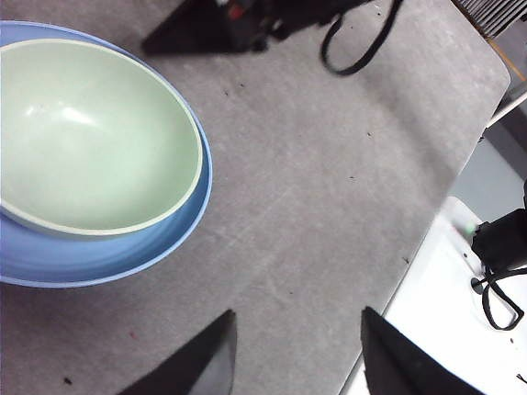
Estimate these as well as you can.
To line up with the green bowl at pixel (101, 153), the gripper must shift left.
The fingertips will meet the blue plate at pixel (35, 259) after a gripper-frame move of 14.8 cm to the left, 3.0 cm down and 10.5 cm forward.
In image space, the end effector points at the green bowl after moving up.
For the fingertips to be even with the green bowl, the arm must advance 19.4 cm.
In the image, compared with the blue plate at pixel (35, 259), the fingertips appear lower.
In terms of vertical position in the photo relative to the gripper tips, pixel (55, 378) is further down.
